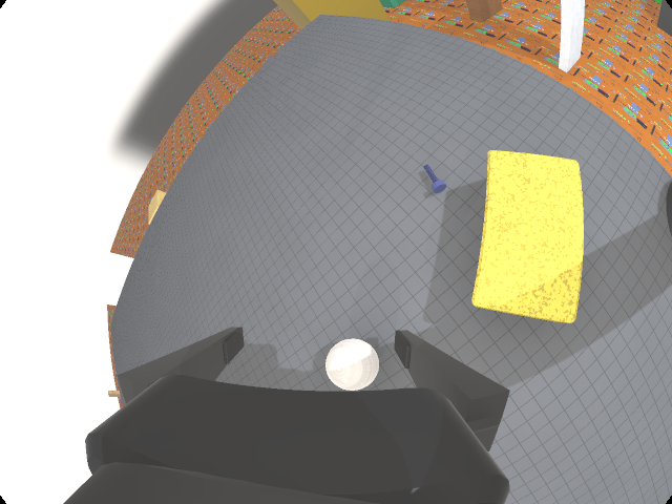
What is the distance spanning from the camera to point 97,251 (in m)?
1.020

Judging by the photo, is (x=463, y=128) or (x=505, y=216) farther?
(x=463, y=128)

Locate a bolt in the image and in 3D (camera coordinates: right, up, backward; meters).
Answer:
(437, 185), at (0.079, 0.052, -0.185)

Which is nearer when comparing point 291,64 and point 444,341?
point 444,341

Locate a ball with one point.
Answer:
(352,364)

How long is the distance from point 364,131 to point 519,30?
1508 millimetres

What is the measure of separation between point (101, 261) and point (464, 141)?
1642mm

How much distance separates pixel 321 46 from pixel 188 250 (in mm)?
420

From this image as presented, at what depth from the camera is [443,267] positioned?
0.595 ft

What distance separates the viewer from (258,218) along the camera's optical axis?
0.304 meters

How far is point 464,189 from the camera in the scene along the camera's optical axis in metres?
0.184

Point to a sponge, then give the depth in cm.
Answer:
[531, 237], 11.8 cm

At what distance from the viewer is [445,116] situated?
0.205m

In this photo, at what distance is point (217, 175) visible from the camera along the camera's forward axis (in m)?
0.394

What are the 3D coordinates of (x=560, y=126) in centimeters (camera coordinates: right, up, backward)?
(19.3, 10.8, -14.4)

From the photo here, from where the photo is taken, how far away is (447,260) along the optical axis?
0.181m

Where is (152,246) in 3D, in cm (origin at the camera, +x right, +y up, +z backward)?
(-43.9, 1.4, -51.1)

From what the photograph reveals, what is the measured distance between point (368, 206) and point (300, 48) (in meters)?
0.388

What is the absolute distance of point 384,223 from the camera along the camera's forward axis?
8.48 inches

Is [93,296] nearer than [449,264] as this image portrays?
No
